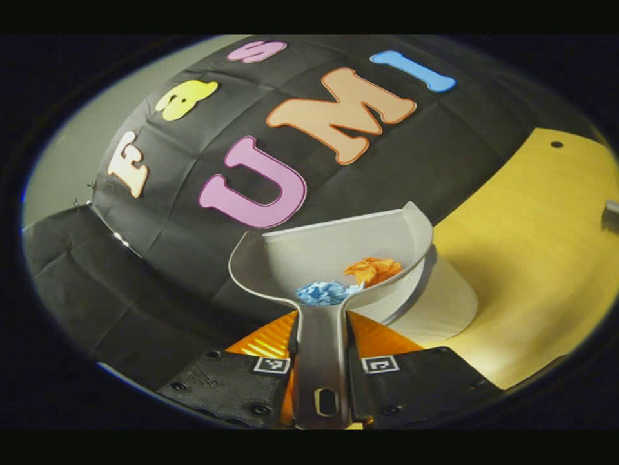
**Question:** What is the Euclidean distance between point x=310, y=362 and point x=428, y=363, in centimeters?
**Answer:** 6

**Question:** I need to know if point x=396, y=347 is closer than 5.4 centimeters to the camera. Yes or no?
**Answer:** no

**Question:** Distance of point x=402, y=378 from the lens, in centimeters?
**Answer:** 5

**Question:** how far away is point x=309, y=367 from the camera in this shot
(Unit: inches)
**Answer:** 3

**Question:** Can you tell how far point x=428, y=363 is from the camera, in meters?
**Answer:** 0.06

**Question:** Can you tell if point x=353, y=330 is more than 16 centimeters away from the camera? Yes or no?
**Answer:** no

